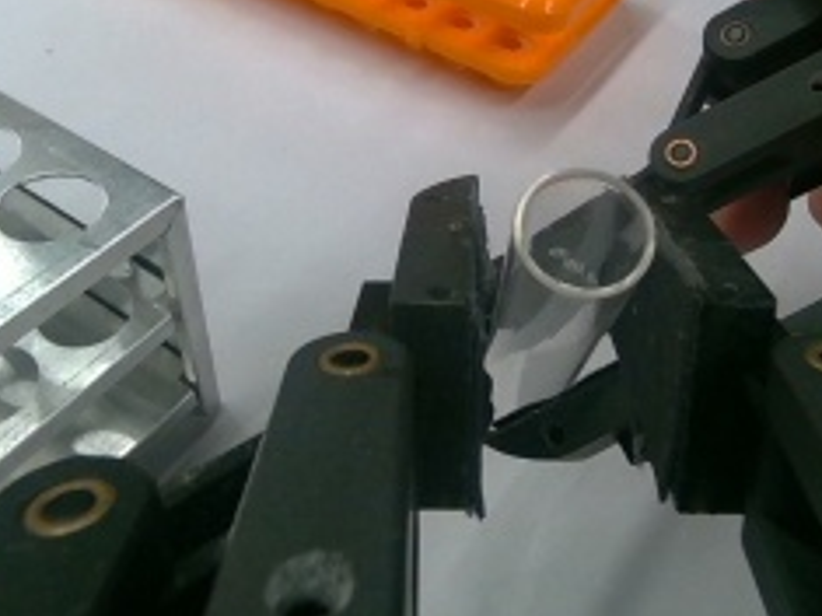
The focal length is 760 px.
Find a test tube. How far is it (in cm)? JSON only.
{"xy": [575, 309], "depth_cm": 8.8}
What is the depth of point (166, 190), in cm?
14.7
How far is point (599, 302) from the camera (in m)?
0.087
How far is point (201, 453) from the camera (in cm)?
18.9
